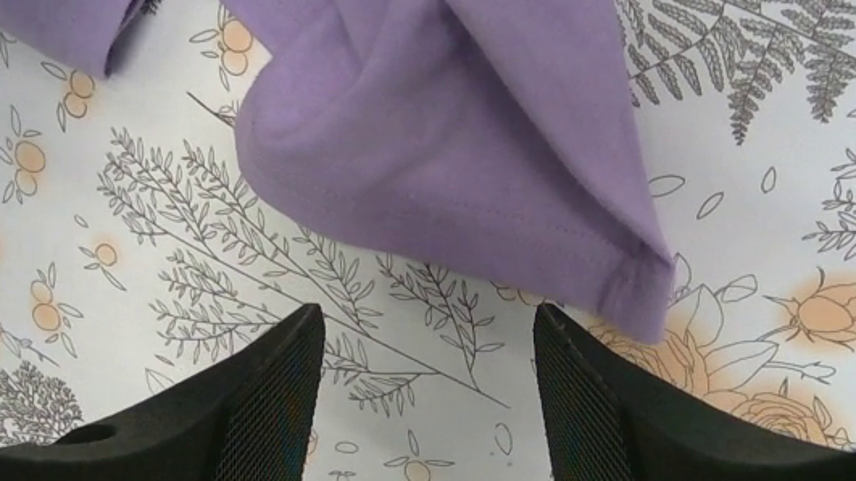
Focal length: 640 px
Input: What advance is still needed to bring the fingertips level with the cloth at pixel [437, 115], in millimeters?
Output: About 49 mm.
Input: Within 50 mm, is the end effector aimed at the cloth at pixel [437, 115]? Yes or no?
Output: Yes.
